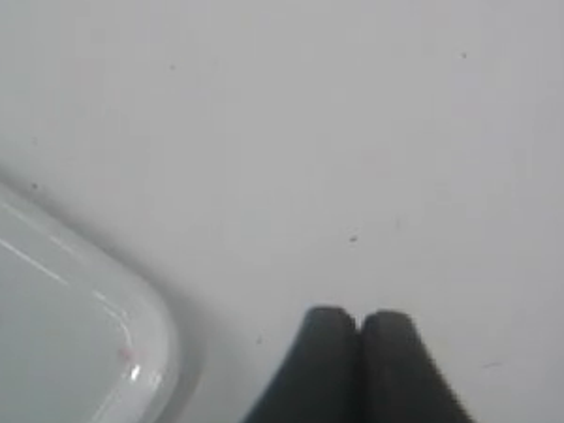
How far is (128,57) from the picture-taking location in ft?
1.21

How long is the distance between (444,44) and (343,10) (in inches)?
1.82

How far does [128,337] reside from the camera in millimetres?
343

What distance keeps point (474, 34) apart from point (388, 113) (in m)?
0.06

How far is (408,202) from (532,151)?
6.0cm

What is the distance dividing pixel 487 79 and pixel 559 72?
0.03m

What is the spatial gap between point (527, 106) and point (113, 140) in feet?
0.57

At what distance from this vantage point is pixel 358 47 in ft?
1.26

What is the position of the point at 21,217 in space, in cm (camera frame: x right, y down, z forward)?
(-9.3, 0.1, 34.5)

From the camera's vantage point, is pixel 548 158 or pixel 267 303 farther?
pixel 548 158

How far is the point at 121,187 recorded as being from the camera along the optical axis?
14.09 inches

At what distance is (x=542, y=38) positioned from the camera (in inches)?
15.65

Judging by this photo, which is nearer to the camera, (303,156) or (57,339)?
(57,339)

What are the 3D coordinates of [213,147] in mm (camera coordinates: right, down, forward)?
(-27, -25, 366)

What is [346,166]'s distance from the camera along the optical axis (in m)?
0.37

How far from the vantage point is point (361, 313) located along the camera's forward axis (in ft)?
1.18

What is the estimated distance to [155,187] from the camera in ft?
1.18

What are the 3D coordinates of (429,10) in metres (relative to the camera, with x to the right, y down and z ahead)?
(0.064, -0.087, 0.393)

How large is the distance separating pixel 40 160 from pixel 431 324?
16.1 cm

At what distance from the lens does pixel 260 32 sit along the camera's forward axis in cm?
38.0
